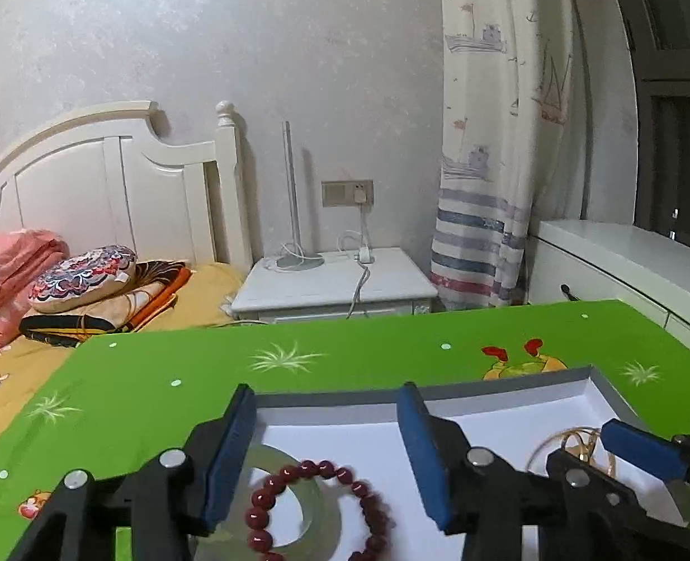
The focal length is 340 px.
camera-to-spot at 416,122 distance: 109cm
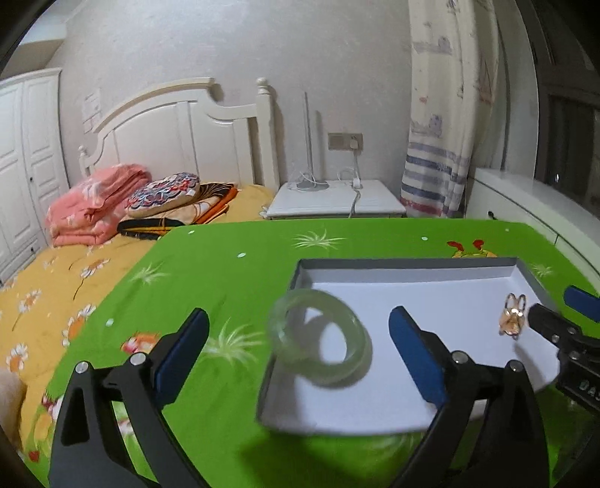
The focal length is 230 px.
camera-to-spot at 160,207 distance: 77cm
